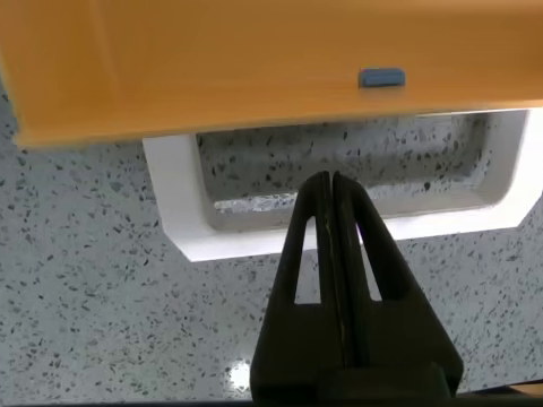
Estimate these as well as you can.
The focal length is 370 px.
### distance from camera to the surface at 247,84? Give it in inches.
Its depth is about 5.7 in.

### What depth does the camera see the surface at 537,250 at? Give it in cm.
19.3 cm or so.

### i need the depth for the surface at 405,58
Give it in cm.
About 14.4 cm.

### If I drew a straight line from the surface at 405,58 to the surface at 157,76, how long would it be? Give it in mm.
About 98 mm.

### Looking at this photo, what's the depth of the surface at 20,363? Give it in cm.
Depth: 19.6 cm.

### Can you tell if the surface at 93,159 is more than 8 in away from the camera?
no

